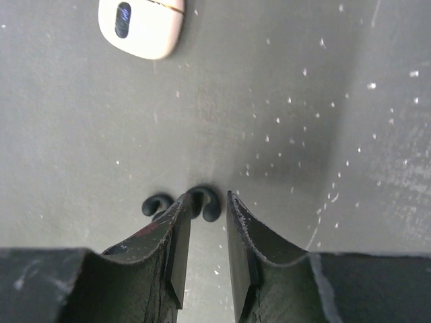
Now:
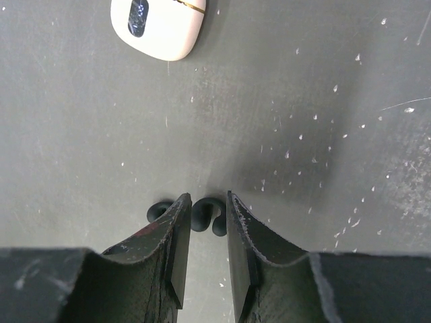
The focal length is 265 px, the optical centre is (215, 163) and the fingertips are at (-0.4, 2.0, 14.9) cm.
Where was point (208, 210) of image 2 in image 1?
[198, 198]
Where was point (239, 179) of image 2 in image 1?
[226, 166]
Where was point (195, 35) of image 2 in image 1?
[176, 34]
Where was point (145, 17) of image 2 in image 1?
[128, 20]
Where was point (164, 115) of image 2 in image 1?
[153, 111]
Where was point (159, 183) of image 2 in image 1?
[153, 177]
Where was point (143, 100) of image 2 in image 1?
[133, 99]
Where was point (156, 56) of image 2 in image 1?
[142, 56]
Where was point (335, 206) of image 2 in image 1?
[315, 183]
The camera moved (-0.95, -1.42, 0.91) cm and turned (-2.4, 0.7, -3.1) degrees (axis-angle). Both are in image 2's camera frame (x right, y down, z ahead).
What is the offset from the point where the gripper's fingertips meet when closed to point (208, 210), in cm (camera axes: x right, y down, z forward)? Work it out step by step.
Same point in image 1: (198, 198)
Lens distortion: small
With the camera's turn undone = (198, 198) rotated by (2.4, -0.7, 3.1) degrees = (193, 186)
Shift in y = 186 - 210 = -24 px
Pixels from centre = 186 - 163 = 23 px
Depth = (focal length * move down - pixels from centre * move ahead) / shift = (265 * (-1.42) - 23 * 0.91) / (-24) = (-376.3 - 20.93) / (-24) = -397.23 / (-24) = 16.6 cm
Right of the camera = (x - centre x) * depth / focal length = (208 - 215) * 16.6 / 265 = -0.4 cm
Down from the camera = (y - centre y) * depth / focal length = (210 - 163) * 16.6 / 265 = 2.9 cm
Offset = (right, down, depth) - fingertips = (-0.4, 2.9, 16.6) - (-0.4, 2.0, 14.9) = (0.0, 0.9, 1.7) cm
Between the fingers? no
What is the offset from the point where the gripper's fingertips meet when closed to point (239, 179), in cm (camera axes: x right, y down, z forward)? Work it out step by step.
Same point in image 1: (226, 166)
Lens distortion: small
With the camera's turn undone = (226, 166) rotated by (2.4, -0.7, 3.1) degrees = (223, 155)
Shift in y = 155 - 179 = -24 px
Pixels from centre = 155 - 163 = -8 px
Depth = (focal length * move down - pixels from centre * move ahead) / shift = (265 * (-1.42) - (-8) * 0.91) / (-24) = (-376.3 - (-7.28)) / (-24) = -369.02 / (-24) = 15.4 cm
Right of the camera = (x - centre x) * depth / focal length = (239 - 215) * 15.4 / 265 = 1.4 cm
Down from the camera = (y - centre y) * depth / focal length = (179 - 163) * 15.4 / 265 = 0.9 cm
Offset = (right, down, depth) - fingertips = (1.4, 0.9, 15.4) - (-0.4, 2.0, 14.9) = (1.8, -1.1, 0.5) cm
Between the fingers? maybe
